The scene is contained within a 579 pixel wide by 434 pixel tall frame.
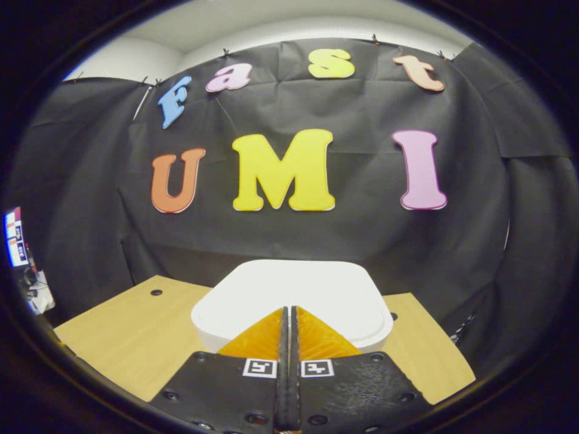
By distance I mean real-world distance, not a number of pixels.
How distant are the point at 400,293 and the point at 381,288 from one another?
92mm

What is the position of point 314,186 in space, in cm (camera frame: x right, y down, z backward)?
(7.9, -11.0, -60.3)

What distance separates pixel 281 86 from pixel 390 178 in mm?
576

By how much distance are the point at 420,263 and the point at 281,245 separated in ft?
1.64

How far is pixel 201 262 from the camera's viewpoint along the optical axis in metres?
0.71

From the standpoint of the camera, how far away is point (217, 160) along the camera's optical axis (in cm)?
66.7

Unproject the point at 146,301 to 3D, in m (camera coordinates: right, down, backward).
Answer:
(-0.556, 0.361, -0.522)

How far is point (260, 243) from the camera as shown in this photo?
0.66 m

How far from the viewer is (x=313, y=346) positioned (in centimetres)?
8.7

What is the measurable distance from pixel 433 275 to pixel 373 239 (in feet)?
1.03

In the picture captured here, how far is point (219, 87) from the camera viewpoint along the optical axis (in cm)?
65.3

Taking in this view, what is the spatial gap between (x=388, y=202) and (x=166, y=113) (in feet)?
3.62

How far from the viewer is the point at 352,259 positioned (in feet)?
1.95

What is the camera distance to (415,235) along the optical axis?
53.6 cm

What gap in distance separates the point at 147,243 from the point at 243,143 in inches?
27.72

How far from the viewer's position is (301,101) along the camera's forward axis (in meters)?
0.59

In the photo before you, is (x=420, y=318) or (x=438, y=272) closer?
(x=420, y=318)

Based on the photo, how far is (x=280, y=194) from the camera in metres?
0.63

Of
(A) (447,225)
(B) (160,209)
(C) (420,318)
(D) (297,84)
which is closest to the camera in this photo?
(C) (420,318)

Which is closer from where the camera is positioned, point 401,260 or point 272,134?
point 401,260

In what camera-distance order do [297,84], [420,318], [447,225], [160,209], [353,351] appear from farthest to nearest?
[160,209] > [297,84] > [447,225] > [420,318] > [353,351]

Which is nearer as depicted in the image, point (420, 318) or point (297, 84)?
point (420, 318)

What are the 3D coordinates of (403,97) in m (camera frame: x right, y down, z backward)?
(0.419, -0.509, -0.486)
